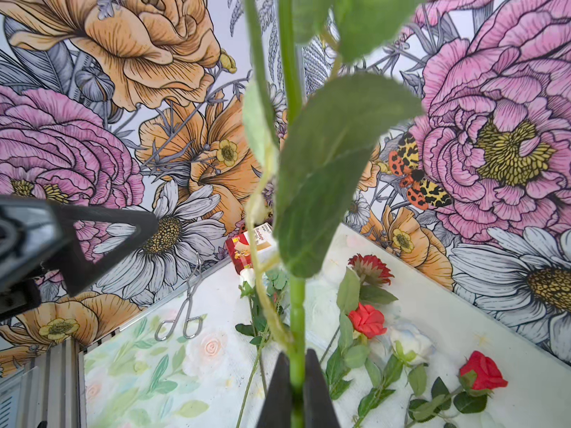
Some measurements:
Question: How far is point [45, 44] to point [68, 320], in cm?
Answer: That's roughly 50.0 centimetres.

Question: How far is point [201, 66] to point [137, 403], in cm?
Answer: That's roughly 60.8 centimetres.

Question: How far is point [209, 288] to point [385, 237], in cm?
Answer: That's roughly 47.4 centimetres.

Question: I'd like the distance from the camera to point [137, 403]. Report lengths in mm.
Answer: Estimated at 436 millimetres.

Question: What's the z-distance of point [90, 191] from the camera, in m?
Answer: 0.477 metres or so.

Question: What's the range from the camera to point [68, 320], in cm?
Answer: 54.5 centimetres or so.

